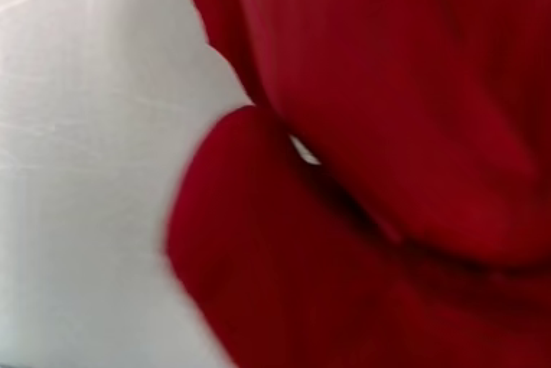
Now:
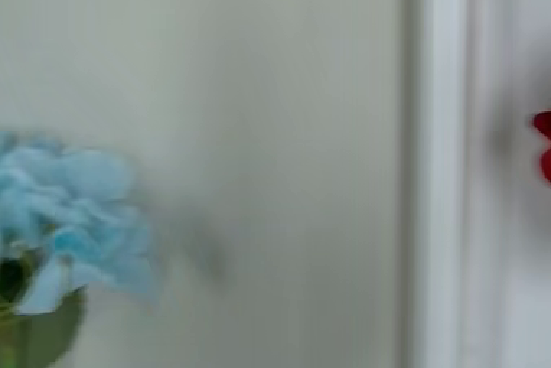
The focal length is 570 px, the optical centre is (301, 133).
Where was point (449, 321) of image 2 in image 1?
out of view
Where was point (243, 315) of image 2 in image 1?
out of view
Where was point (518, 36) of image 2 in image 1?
out of view
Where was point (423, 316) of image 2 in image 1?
out of view
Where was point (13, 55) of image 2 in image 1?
out of view
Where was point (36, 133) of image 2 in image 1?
out of view
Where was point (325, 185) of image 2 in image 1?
out of view
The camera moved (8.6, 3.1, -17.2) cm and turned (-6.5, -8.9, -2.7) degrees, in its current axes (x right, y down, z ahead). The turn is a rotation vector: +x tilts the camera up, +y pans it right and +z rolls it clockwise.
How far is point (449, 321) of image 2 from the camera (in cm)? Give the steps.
In image 1: out of view, so can't triangulate
Estimated depth ≈ 23.9 cm
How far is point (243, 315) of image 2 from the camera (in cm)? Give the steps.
In image 1: out of view, so can't triangulate
Estimated depth ≈ 28.2 cm
